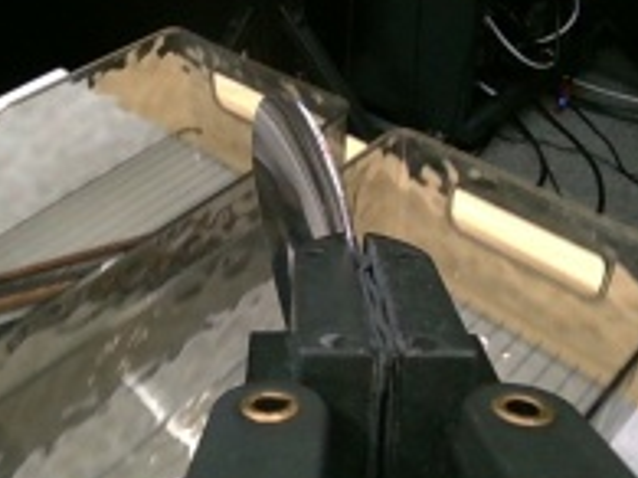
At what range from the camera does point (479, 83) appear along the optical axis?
153.3 centimetres

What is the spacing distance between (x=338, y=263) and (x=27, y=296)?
315 mm

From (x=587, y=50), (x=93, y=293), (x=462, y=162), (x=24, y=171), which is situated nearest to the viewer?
(x=93, y=293)

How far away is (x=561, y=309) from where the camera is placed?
0.335 metres

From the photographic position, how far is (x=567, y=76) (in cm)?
169.9

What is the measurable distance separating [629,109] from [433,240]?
58.50 inches

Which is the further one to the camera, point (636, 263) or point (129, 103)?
point (129, 103)

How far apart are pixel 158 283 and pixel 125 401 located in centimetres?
5.3

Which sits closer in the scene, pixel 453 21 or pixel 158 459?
pixel 158 459

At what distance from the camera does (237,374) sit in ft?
1.094

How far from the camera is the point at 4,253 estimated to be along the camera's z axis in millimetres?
404

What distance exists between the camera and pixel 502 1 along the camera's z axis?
1485mm

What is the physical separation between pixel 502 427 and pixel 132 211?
38.2 cm

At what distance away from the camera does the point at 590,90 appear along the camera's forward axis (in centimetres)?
172.0

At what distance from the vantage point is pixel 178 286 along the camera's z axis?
0.294 metres

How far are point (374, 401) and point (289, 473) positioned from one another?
2.1cm

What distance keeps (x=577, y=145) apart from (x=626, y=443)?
141.8 cm

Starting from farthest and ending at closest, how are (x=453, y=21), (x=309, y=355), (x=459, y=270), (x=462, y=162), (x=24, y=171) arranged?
(x=453, y=21), (x=24, y=171), (x=459, y=270), (x=462, y=162), (x=309, y=355)

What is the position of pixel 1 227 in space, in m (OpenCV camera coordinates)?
(-0.191, -0.007, 0.418)

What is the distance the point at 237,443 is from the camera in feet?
0.214

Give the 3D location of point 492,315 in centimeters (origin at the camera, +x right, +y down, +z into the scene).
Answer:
(8.6, 3.9, 36.0)

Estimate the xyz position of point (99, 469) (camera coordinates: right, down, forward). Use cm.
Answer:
(-9.5, 9.9, 30.0)

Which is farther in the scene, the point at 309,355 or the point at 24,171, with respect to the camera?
the point at 24,171
